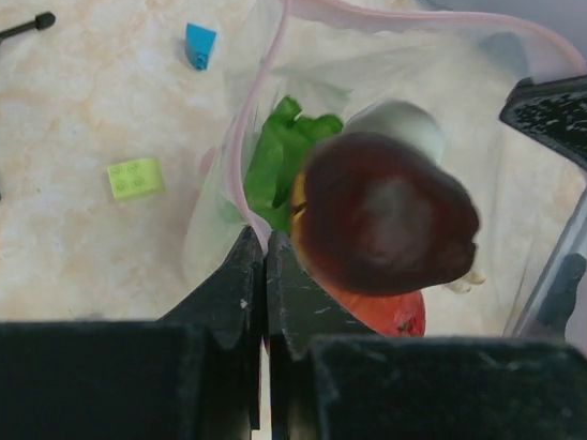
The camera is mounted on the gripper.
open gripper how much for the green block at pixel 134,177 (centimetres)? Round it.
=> 3 cm wide.
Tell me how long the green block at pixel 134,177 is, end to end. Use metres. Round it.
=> Approximately 0.05 m.
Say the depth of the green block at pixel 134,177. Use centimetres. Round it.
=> Roughly 43 cm from the viewpoint.
